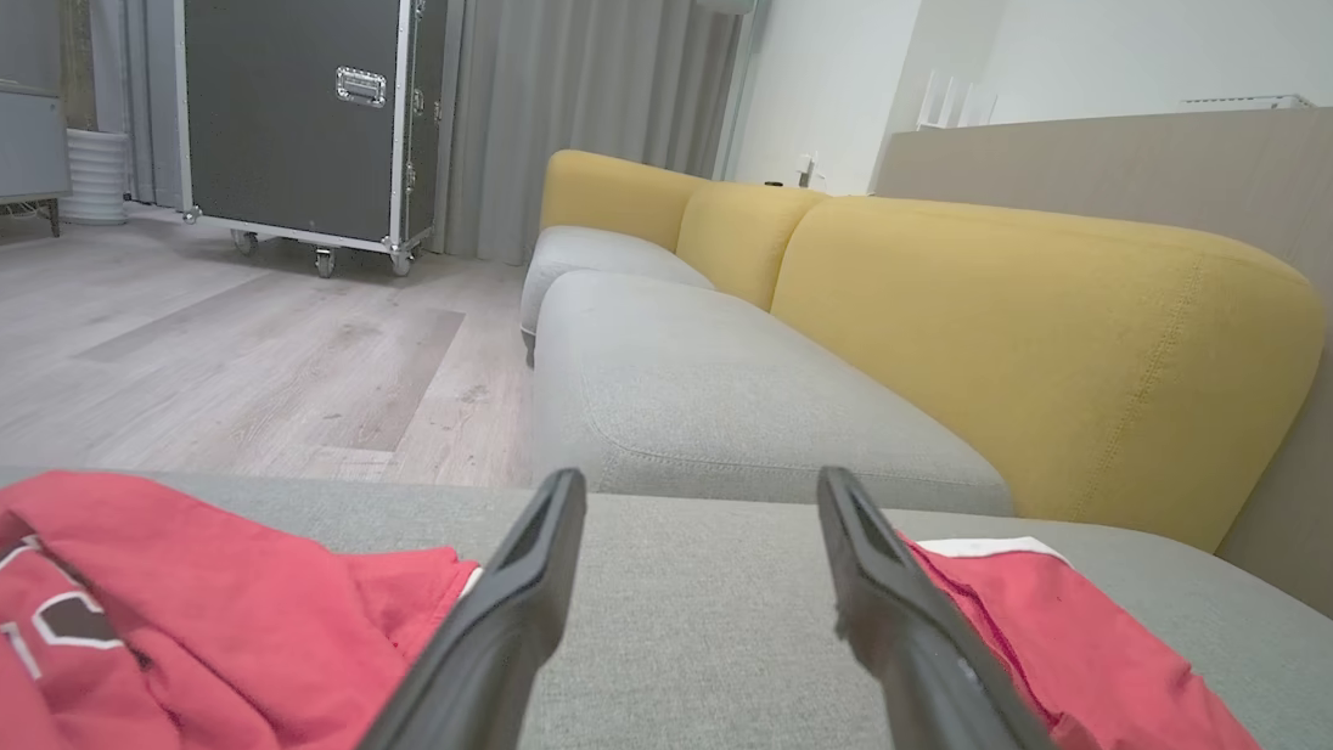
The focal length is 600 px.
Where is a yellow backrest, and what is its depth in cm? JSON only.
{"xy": [1104, 344], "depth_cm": 70.3}
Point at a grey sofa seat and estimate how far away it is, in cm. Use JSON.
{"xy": [699, 405], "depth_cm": 67.4}
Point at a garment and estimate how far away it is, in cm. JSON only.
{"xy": [164, 654], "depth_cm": 18.0}
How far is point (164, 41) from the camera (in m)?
2.53
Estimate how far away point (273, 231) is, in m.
2.13
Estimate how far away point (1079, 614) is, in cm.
30.5
